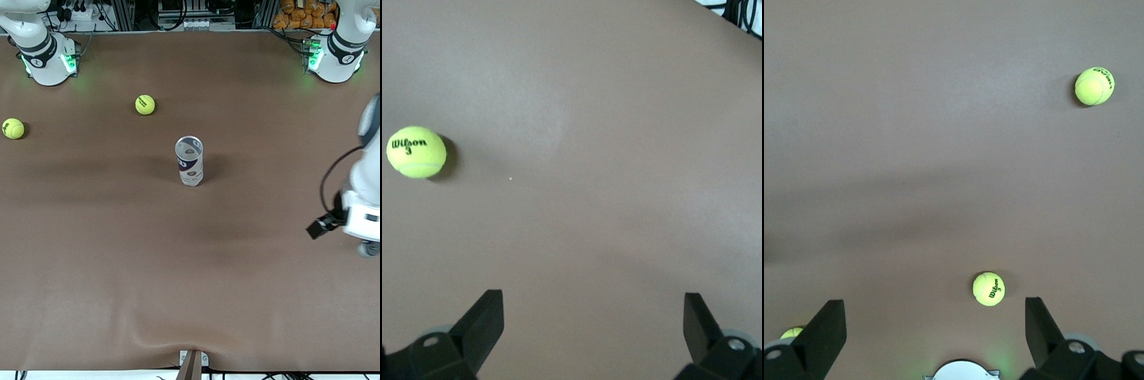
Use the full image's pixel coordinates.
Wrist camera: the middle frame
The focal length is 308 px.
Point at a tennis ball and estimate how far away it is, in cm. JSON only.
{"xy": [416, 151], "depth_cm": 38.9}
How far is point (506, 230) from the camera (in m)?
0.461
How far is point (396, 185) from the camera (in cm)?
45.0
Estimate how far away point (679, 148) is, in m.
0.459
